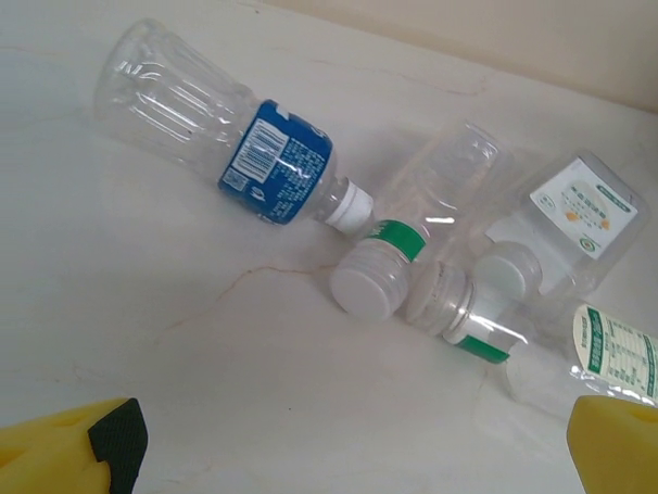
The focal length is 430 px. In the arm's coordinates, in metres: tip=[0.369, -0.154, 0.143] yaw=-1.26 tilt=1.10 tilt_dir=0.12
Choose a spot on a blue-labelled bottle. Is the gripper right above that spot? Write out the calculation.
Blue-labelled bottle: pixel (218, 130)
Spot straight below the gripper: (258, 489)
Gap right in the image ≈ -0.048 m
Gap up in the image ≈ 0.153 m
Image right, in the arm's axes = (cos(yaw), sin(yaw)) = (cos(-1.26), sin(-1.26)) = (0.306, -0.952)
Image up, in the arm's axes = (-sin(yaw), cos(yaw)) = (0.952, 0.306)
Move = gap right × image right + gap up × image up = -0.048 × (0.306, -0.952) + 0.153 × (0.952, 0.306) = (0.131, 0.093) m
Goal = tip + move = (0.369, -0.154) + (0.131, 0.093) = (0.500, -0.061) m
Distance to move = √(0.131² + 0.093²) = 0.161 m
Lined up (within 0.02 m)? 0.161 ≥ 0.02, so no
